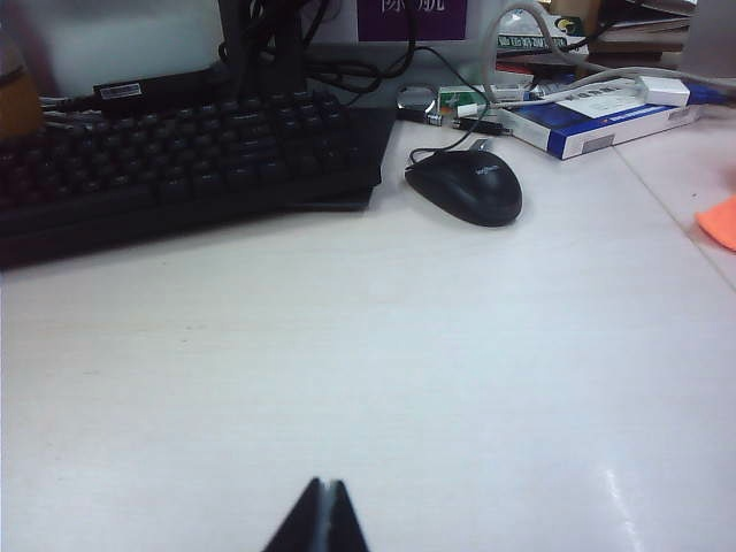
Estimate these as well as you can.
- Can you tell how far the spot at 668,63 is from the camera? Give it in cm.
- 60.5 centimeters
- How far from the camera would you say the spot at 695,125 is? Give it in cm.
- 54.0 centimeters
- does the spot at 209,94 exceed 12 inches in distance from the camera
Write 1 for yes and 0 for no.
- 1
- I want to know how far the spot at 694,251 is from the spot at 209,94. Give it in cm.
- 47.3 centimeters
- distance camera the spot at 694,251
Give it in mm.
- 362 millimeters
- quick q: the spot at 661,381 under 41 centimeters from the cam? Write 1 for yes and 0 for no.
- 1
